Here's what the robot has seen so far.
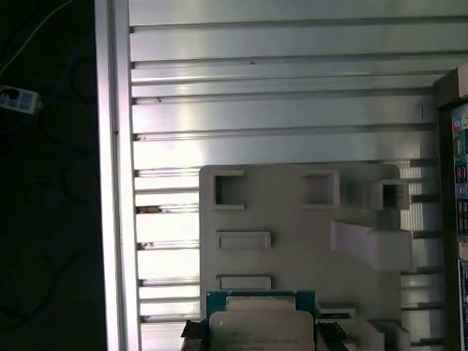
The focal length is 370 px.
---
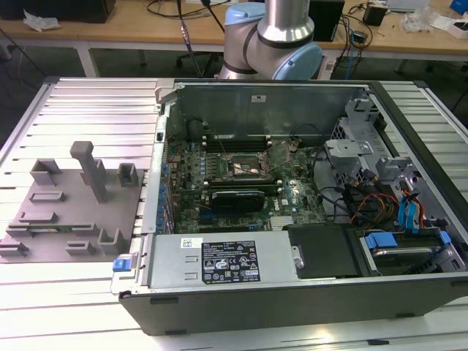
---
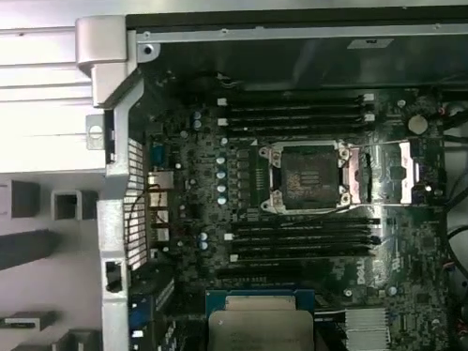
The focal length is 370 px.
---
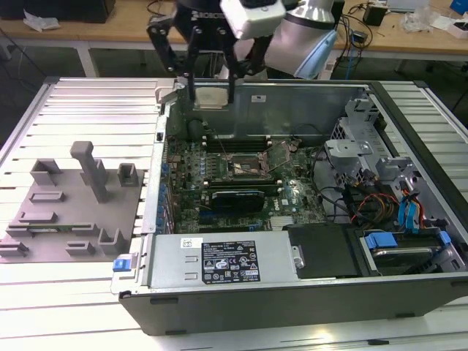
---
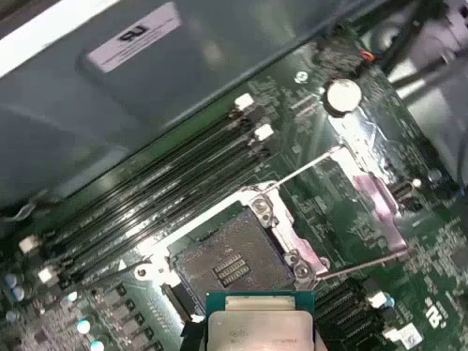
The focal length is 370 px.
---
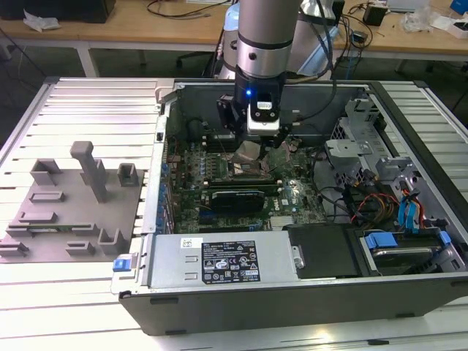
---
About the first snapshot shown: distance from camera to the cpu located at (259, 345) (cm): 14
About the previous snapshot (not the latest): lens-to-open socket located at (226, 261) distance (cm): 22
